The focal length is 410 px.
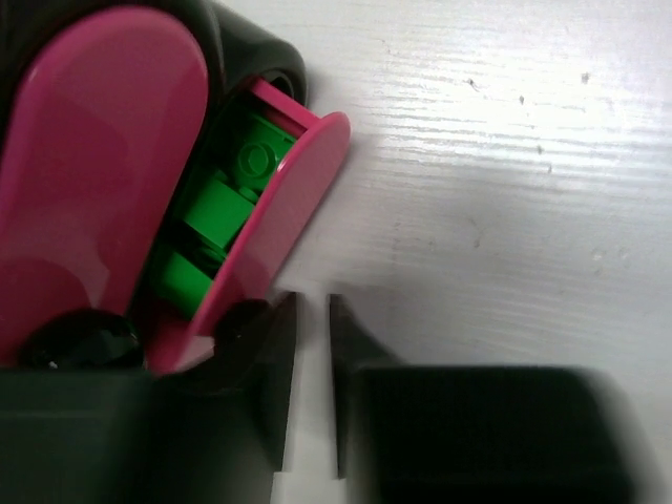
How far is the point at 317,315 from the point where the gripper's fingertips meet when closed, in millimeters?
41

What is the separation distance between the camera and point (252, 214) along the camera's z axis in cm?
12.3

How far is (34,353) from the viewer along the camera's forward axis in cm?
9.5

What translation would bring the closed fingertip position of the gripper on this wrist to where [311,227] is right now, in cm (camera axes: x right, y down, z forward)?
(-0.2, -2.9, 3.2)

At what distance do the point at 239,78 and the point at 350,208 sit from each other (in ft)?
0.240

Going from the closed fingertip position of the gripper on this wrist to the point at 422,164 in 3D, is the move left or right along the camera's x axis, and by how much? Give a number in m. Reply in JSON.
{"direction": "right", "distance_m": 0.042}

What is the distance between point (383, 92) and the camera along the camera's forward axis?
161mm

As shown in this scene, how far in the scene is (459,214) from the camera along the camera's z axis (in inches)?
6.31

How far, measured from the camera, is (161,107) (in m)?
0.094

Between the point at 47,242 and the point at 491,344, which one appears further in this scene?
the point at 491,344

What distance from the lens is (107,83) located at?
0.258 ft

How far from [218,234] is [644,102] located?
0.145 m

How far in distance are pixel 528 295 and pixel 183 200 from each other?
13.0 cm

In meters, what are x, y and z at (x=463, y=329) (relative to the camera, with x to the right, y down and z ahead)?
(0.055, 0.030, 0.168)

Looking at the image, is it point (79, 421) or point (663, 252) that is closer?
point (79, 421)

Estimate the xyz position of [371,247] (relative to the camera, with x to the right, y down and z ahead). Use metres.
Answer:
(0.018, -0.004, 0.175)

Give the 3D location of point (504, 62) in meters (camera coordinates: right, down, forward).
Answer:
(0.063, -0.069, 0.146)

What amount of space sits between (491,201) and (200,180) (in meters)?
0.106

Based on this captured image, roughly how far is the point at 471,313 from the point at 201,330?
10.4cm

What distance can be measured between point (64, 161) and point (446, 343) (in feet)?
0.481

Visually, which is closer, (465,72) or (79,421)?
(79,421)

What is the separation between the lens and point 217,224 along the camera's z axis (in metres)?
0.131

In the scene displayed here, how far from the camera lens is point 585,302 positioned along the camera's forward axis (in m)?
0.151

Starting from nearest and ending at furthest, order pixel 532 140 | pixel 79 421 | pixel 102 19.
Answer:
pixel 79 421 → pixel 102 19 → pixel 532 140

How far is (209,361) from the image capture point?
84 mm

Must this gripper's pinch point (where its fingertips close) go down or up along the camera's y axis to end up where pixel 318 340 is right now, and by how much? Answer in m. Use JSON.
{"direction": "down", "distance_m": 0.022}

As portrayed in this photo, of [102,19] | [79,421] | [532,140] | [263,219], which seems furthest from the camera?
[532,140]
